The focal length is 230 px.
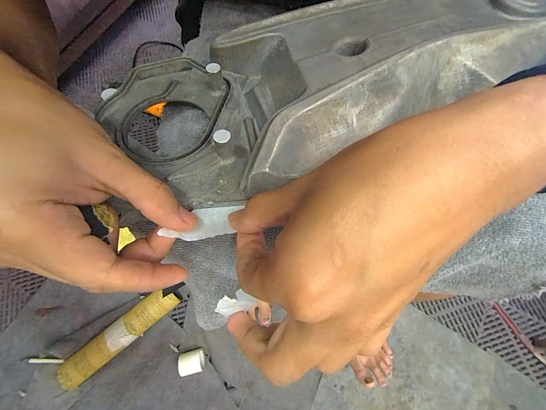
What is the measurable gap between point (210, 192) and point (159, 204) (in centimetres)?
3.9

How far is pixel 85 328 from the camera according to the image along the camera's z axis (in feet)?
1.89

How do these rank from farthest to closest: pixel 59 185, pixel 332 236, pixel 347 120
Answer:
1. pixel 347 120
2. pixel 59 185
3. pixel 332 236

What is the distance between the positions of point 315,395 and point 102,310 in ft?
1.89

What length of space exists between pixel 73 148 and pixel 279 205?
102 mm

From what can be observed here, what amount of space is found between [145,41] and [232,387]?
1.20 m

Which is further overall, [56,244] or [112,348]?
[112,348]

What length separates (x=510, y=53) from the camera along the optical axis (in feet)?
0.47

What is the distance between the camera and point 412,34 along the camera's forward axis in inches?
6.27

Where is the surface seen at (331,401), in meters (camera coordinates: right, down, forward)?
(0.139, 0.466, 0.548)

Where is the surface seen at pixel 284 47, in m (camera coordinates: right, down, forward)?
(0.009, -0.124, 0.183)

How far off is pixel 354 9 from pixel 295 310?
220 mm

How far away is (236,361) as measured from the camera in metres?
0.57

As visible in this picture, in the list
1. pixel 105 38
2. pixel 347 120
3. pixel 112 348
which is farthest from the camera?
pixel 105 38

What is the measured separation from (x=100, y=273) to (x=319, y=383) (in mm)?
635

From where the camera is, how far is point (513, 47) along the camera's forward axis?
14.5cm

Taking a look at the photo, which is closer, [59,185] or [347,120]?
[59,185]

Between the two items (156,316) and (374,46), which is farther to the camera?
(156,316)

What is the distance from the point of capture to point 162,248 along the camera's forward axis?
0.14 meters

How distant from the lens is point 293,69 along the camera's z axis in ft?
0.56

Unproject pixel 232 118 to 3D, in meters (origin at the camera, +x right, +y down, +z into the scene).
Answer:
(-0.034, -0.073, 0.195)

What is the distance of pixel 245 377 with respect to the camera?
556 millimetres

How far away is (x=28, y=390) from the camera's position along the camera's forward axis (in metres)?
0.55
